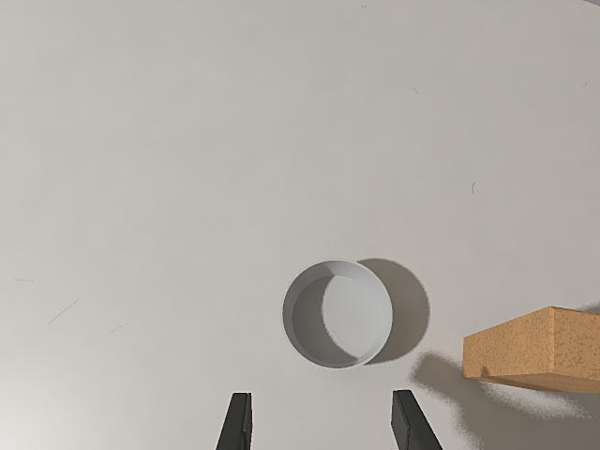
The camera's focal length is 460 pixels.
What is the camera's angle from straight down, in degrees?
19
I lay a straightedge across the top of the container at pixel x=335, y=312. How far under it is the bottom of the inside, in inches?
0.8
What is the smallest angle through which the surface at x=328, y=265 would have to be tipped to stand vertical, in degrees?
6
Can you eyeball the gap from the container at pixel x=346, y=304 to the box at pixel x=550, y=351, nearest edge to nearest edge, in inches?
1.4
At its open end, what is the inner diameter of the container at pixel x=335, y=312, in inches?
1.8
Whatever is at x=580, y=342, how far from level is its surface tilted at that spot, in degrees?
0
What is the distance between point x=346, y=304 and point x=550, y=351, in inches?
4.2
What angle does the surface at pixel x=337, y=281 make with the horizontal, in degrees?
0
